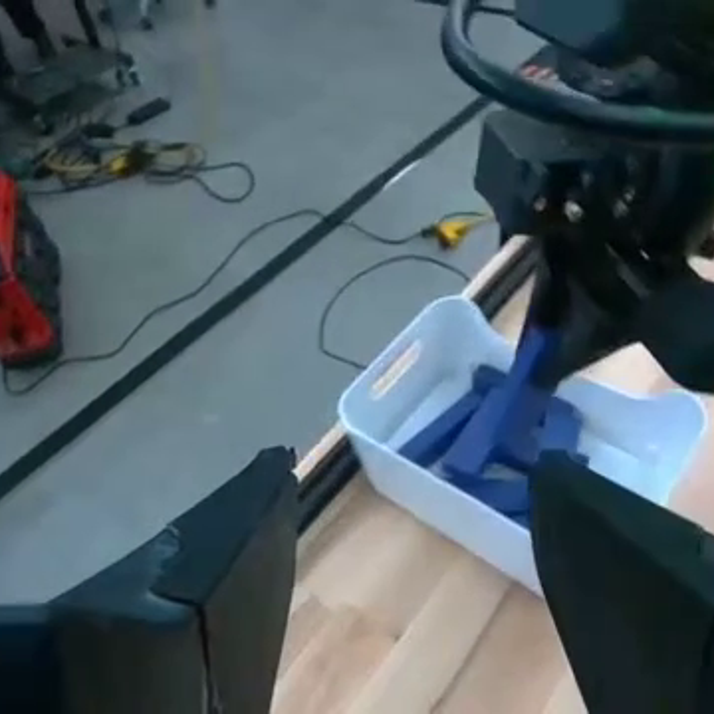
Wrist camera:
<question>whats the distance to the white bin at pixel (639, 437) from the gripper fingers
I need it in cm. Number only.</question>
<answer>36.7</answer>
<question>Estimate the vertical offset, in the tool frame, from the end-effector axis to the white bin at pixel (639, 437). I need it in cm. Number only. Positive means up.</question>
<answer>-13.7</answer>
